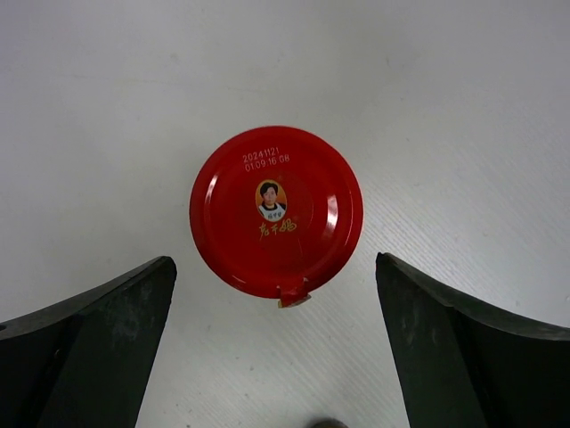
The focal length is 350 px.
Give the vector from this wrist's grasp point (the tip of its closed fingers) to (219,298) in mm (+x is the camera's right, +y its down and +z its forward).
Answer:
(-45, 41, 112)

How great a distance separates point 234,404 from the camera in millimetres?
257

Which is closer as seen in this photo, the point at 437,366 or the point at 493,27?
the point at 437,366

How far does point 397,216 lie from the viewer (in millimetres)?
267

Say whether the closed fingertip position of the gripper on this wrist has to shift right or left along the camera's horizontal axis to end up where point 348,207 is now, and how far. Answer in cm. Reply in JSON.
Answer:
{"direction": "right", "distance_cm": 2.8}

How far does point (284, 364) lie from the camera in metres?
0.260

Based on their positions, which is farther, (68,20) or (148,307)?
(68,20)

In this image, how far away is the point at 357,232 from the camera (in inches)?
5.25

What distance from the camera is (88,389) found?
0.085m

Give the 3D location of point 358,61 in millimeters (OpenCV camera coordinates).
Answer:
(56, -120, 272)

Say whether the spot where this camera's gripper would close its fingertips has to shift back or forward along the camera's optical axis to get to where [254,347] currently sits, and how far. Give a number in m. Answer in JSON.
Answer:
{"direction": "forward", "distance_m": 0.111}

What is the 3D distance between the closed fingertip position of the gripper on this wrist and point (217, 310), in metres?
0.130

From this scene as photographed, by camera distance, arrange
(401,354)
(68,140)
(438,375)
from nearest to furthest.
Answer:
(438,375) < (401,354) < (68,140)

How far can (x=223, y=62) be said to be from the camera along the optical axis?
270 millimetres

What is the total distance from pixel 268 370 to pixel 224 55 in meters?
0.240

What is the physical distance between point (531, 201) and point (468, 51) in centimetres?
12.8

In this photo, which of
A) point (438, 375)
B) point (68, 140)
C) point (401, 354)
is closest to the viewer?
point (438, 375)

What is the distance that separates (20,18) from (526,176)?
0.410 meters

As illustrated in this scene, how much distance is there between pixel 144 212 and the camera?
0.861ft

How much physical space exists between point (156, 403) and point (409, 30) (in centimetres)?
34.3

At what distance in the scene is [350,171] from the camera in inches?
5.26

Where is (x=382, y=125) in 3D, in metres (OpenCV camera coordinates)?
(0.074, -0.070, 0.270)

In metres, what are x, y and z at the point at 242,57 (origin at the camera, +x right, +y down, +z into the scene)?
(-0.034, -0.122, 0.270)

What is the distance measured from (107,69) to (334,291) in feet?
0.793

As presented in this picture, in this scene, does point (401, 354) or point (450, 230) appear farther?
point (450, 230)

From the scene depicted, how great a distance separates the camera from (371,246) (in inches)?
10.46

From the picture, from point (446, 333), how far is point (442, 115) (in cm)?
23.2
